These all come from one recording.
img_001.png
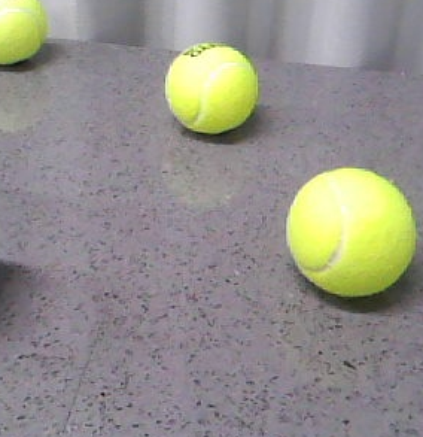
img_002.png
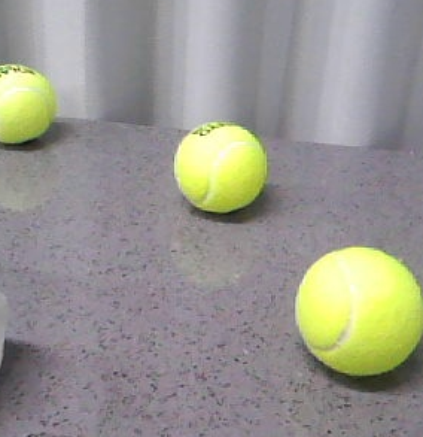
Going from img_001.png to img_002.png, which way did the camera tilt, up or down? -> up
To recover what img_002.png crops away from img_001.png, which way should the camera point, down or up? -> down
